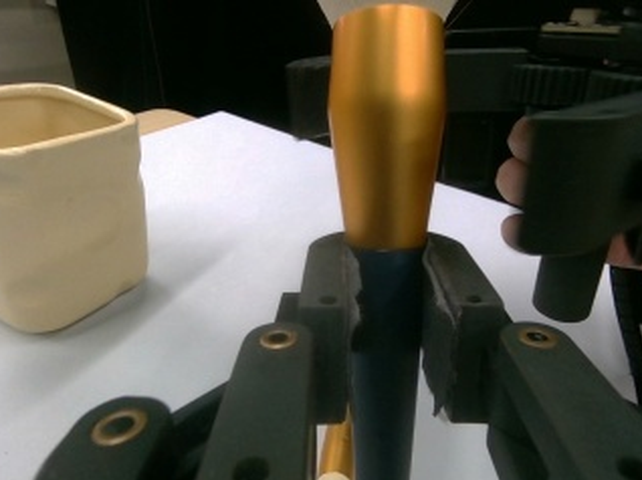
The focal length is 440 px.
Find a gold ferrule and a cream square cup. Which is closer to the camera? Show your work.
Gold ferrule: at (386, 77), depth ≈ 7.3 cm
Cream square cup: at (27, 180), depth ≈ 18.7 cm
Compare the depths: 7.3 < 18.7
Closer: gold ferrule
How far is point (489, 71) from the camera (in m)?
0.15
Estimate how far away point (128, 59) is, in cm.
111.2
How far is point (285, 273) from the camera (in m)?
0.32
